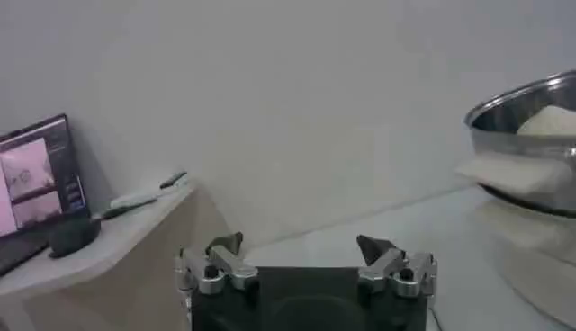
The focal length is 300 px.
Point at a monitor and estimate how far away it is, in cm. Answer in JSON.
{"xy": [42, 197], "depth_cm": 68.8}
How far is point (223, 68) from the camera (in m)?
0.633
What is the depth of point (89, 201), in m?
0.752
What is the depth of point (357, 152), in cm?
65.3
